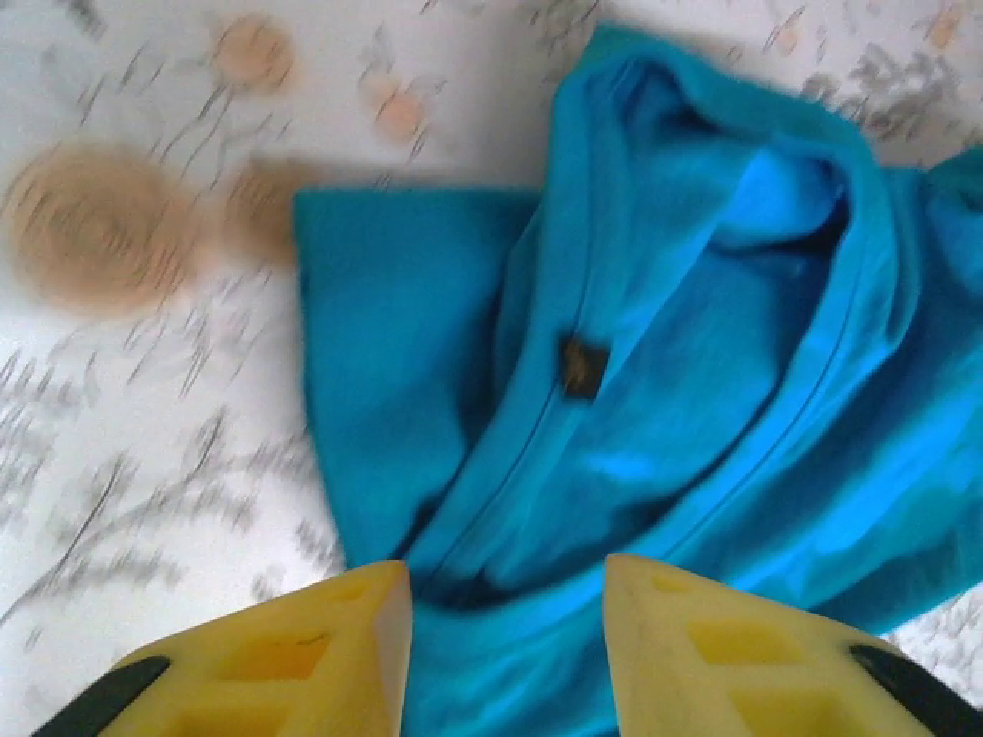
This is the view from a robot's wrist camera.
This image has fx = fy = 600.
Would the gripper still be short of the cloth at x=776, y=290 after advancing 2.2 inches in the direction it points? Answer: Yes.
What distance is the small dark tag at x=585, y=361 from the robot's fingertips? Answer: 2.9 inches.
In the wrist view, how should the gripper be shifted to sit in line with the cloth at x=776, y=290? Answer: Right: 3.4 inches, up: 0.5 inches.
